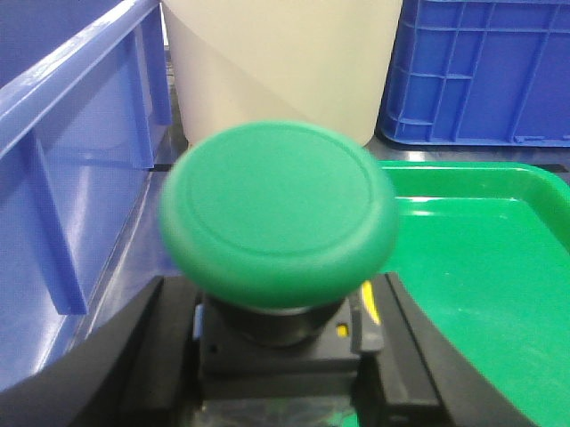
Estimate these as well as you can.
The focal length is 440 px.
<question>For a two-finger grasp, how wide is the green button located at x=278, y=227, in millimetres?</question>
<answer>About 40 mm.</answer>
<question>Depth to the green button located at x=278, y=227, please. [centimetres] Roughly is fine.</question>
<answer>7 cm or so.</answer>
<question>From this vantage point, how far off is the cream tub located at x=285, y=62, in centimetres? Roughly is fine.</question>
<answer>43 cm from the camera.</answer>
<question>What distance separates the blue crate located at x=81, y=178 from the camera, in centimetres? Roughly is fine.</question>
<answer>Maybe 30 cm.</answer>
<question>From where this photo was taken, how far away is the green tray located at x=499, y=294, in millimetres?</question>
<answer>Estimated at 330 mm.</answer>
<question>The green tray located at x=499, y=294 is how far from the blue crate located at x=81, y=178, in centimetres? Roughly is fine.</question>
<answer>That's roughly 31 cm.</answer>
